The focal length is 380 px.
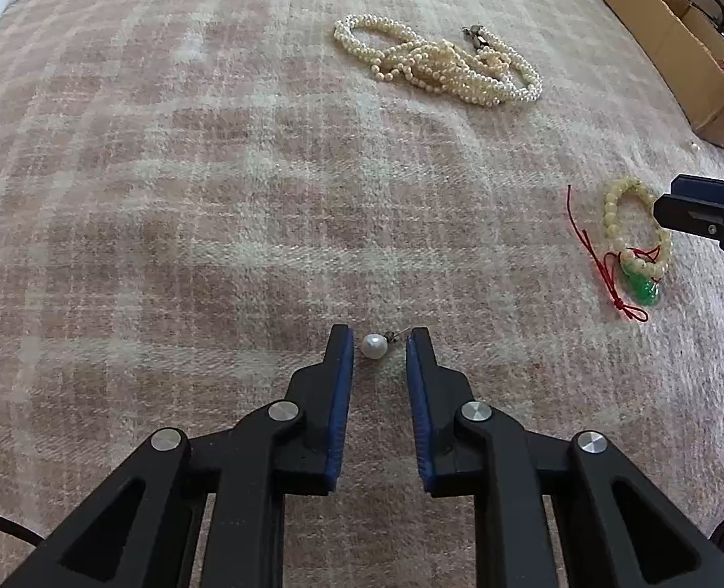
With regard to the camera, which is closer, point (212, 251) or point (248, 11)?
point (212, 251)

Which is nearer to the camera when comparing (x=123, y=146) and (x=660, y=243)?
(x=123, y=146)

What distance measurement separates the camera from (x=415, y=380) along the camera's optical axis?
3.93 inches

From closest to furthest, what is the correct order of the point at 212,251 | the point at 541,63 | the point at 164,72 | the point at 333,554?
1. the point at 333,554
2. the point at 212,251
3. the point at 164,72
4. the point at 541,63

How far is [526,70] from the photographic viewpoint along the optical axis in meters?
0.19

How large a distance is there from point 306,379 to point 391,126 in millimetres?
123

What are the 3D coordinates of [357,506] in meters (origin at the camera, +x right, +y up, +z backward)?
(-0.002, -0.073, -0.116)

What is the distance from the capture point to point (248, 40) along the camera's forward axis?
17.0 centimetres

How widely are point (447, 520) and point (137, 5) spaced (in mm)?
333

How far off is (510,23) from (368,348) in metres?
0.26

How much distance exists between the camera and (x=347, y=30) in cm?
17.5

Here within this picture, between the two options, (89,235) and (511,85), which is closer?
(89,235)

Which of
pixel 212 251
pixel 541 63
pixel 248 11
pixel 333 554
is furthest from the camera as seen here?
pixel 541 63

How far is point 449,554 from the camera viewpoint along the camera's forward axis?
113mm

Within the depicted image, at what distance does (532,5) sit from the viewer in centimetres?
24.0

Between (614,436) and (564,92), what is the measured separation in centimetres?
20.4

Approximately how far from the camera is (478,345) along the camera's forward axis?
0.14 metres

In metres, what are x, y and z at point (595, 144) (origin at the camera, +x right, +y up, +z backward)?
(0.140, 0.085, -0.185)

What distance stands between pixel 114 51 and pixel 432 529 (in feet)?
0.92

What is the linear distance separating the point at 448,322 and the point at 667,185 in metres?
0.19

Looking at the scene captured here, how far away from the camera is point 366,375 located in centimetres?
13.1

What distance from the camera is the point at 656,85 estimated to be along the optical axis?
234mm

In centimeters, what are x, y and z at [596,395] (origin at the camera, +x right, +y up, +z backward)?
(9.9, -4.7, -13.9)
